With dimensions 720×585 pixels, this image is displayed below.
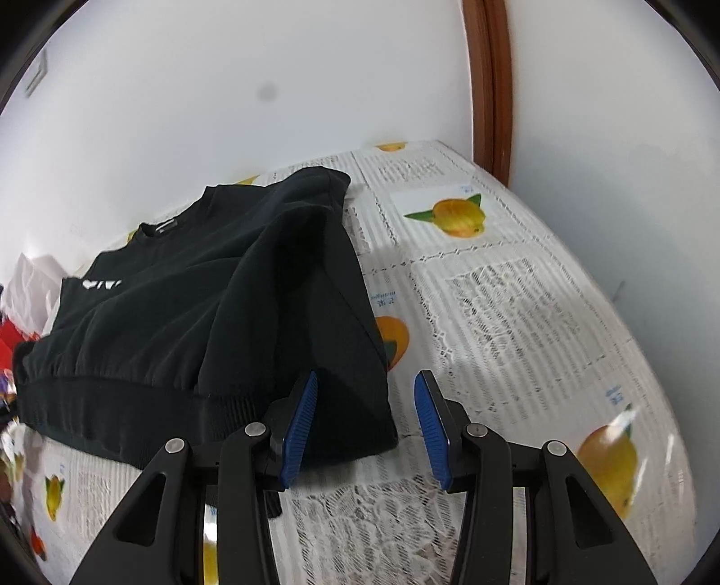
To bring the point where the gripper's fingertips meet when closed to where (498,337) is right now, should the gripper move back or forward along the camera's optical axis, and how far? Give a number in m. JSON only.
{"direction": "forward", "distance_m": 0.031}

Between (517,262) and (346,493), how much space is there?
0.201 metres

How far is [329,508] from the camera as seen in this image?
0.113 meters

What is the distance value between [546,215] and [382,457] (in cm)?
42.9

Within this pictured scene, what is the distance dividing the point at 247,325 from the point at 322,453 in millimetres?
69

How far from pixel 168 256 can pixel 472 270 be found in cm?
33.0

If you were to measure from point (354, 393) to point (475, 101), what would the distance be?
49.9 centimetres

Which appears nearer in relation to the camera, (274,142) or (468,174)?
(468,174)

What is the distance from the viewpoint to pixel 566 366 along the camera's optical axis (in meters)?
0.138

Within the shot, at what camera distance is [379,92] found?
0.345m

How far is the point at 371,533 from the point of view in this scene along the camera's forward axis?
0.102 metres

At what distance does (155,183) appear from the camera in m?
0.362

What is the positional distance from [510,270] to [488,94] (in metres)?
0.360

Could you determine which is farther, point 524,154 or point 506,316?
point 524,154

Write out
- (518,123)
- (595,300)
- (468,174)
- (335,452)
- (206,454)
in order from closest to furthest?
(206,454) → (335,452) → (595,300) → (468,174) → (518,123)

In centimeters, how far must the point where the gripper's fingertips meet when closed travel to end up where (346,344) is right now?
2.2

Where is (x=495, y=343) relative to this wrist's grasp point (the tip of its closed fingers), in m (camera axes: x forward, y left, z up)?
(0.029, -0.079, 0.015)

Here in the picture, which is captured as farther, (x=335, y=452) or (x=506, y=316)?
(x=506, y=316)

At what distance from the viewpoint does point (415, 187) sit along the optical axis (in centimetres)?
29.0

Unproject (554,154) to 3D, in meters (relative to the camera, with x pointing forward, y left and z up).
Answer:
(0.287, -0.273, 0.221)

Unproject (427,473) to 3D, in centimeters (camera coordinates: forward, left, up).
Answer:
(11.9, -3.1, -8.2)

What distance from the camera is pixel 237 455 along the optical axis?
0.061 m

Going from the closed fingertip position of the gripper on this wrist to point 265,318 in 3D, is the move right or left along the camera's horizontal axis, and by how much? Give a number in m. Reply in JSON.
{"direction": "left", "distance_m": 0.050}

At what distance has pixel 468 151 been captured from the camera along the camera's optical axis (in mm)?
439

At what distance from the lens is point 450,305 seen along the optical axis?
0.182m

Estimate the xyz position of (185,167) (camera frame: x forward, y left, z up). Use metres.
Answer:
(0.363, 0.313, 0.243)

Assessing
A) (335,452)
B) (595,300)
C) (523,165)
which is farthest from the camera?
(523,165)
